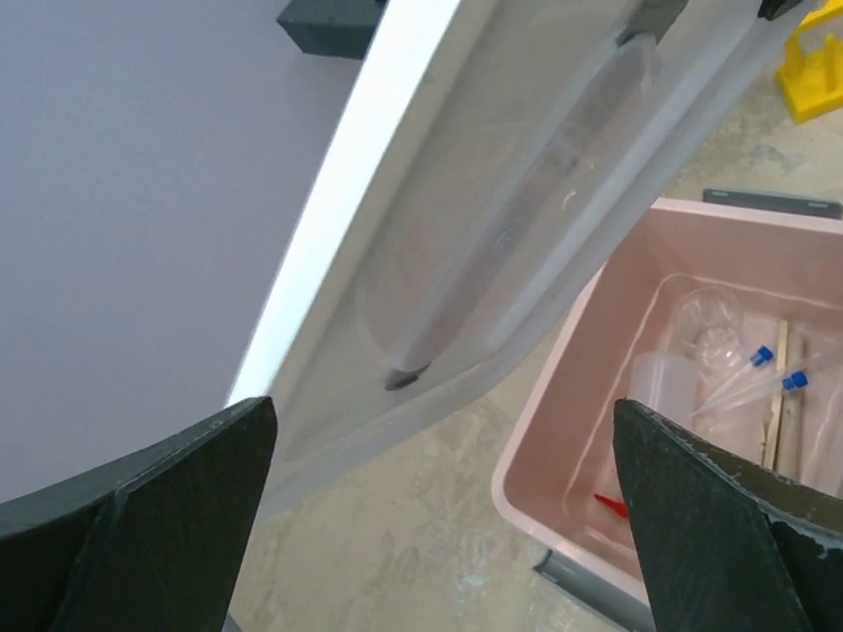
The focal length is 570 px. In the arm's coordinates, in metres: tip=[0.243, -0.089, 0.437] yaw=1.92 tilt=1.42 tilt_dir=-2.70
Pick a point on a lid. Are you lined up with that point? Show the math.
Lid: at (534, 111)
Going straight down, the gripper lands at: (741, 583)
Error right in the picture ≈ 0.042 m (measured in the arm's xy plane; from this camera angle, the point appears left of the landing spot)
Error up in the picture ≈ 0.066 m
Picture right, in the arm's axes = (cos(yaw), sin(yaw)) = (cos(1.92), sin(1.92)) = (-0.342, 0.940)
Picture up, in the arm's axes = (-sin(yaw), cos(yaw)) = (-0.940, -0.342)
Move = error right * picture right + error up * picture up = 0.042 * (-0.342, 0.940) + 0.066 * (-0.940, -0.342) = (-0.076, 0.017) m
Target = tip + move = (0.243, -0.089) + (-0.076, 0.017) = (0.167, -0.072) m
Distance to move = sqrt((-0.076)^2 + 0.017^2) = 0.078 m
Lined up (within 0.02 m)? 0.078 >= 0.02, so no
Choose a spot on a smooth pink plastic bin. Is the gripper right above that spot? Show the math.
Smooth pink plastic bin: at (817, 273)
Going straight down, the gripper lands at: (741, 583)
Error right in the picture ≈ 0.120 m
Error up in the picture ≈ 0.206 m
Picture right, in the arm's axes = (cos(yaw), sin(yaw)) = (cos(1.92), sin(1.92)) = (-0.342, 0.940)
Picture up, in the arm's axes = (-sin(yaw), cos(yaw)) = (-0.940, -0.342)
Move = error right * picture right + error up * picture up = 0.120 * (-0.342, 0.940) + 0.206 * (-0.940, -0.342) = (-0.235, 0.042) m
Target = tip + move = (0.243, -0.089) + (-0.235, 0.042) = (0.008, -0.047) m
Distance to move = sqrt((-0.235)^2 + 0.042^2) = 0.239 m
Lined up (within 0.02 m)? 0.239 >= 0.02, so no
